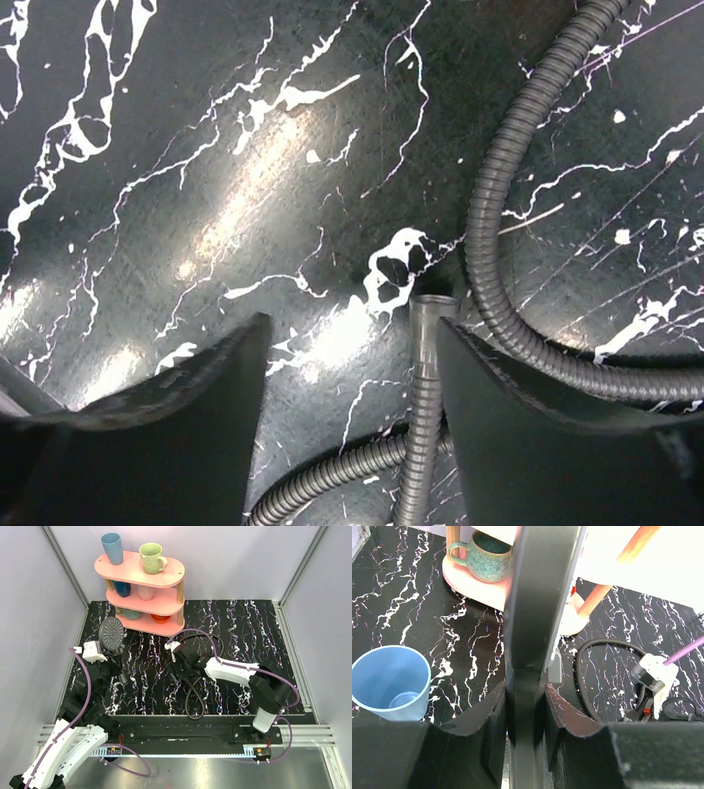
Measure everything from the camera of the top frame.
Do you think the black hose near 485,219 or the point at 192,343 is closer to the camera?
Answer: The black hose near 485,219.
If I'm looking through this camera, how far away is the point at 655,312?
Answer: 7.2 in.
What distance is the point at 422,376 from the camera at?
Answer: 7.6 in.
